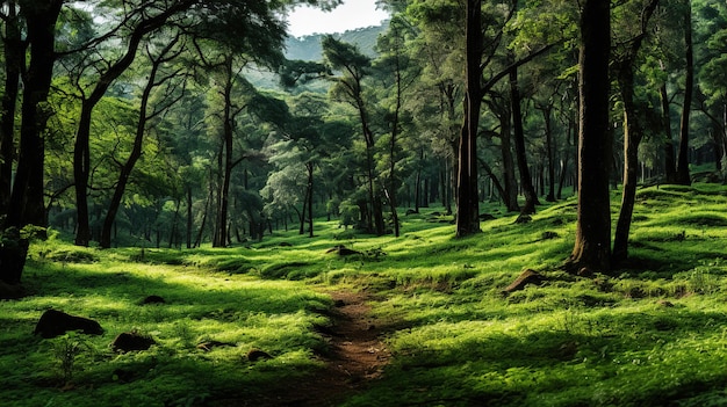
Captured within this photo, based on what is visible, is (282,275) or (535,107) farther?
(535,107)

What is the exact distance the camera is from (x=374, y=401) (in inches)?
236

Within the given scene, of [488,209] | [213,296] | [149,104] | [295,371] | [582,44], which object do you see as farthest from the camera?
[488,209]

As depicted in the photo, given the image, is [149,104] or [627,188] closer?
[627,188]

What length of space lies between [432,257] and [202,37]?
39.4 feet

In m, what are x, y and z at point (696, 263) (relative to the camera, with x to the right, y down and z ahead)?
(7.33, 1.33, 10.92)

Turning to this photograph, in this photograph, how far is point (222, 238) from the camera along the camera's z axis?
1271 inches

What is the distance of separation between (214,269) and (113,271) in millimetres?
4903

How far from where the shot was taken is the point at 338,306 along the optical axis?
13.0 m

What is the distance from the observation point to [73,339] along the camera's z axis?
26.0 ft

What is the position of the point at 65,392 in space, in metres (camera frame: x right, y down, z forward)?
(-3.54, 2.25, 5.89)

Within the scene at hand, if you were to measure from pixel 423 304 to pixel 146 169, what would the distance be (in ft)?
80.7

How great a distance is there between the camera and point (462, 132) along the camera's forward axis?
2186 centimetres

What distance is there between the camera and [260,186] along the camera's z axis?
261 ft

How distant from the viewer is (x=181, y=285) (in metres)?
15.7

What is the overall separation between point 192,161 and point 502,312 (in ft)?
159

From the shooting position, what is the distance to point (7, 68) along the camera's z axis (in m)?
13.7

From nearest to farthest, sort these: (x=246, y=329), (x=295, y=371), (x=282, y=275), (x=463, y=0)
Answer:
(x=295, y=371) < (x=246, y=329) < (x=282, y=275) < (x=463, y=0)

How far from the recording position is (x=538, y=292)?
10680 mm

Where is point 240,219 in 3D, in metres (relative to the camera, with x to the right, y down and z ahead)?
(-13.35, 1.77, 54.06)

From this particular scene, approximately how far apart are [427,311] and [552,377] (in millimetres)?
5298

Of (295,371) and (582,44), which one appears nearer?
(295,371)

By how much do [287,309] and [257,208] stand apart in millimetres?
42604
